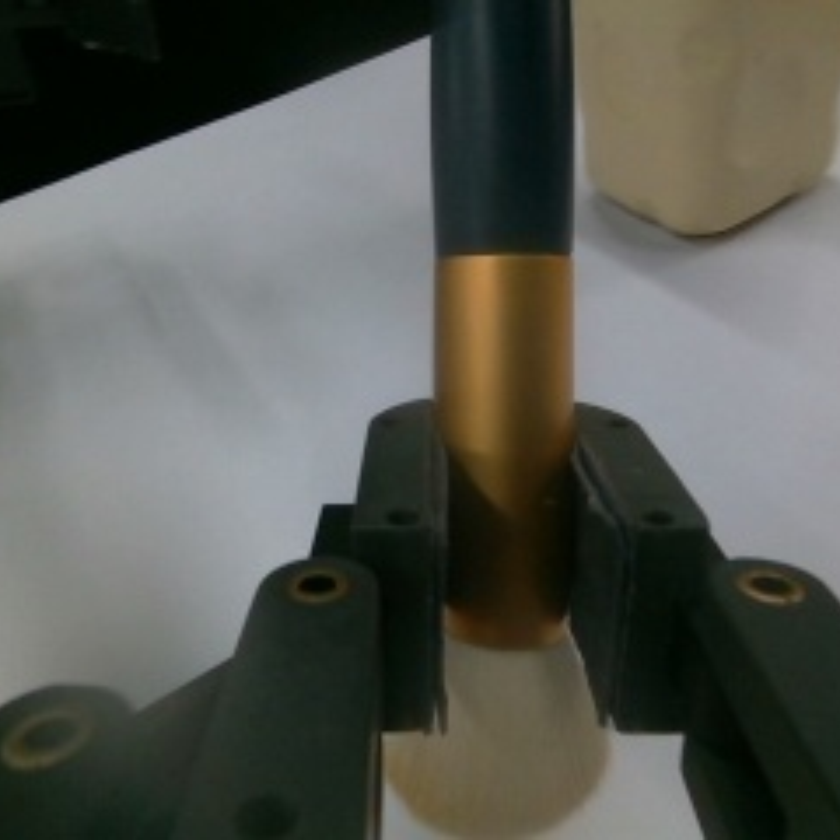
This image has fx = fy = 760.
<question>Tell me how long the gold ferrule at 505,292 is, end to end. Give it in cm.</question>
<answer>4.0 centimeters</answer>
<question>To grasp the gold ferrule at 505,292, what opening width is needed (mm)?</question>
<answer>13 millimeters</answer>
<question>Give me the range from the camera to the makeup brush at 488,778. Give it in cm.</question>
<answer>7.8 centimeters</answer>
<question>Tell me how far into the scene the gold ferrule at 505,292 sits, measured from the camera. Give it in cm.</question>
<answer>7.3 centimeters</answer>
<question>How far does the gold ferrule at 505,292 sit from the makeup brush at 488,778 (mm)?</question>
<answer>50 millimeters</answer>
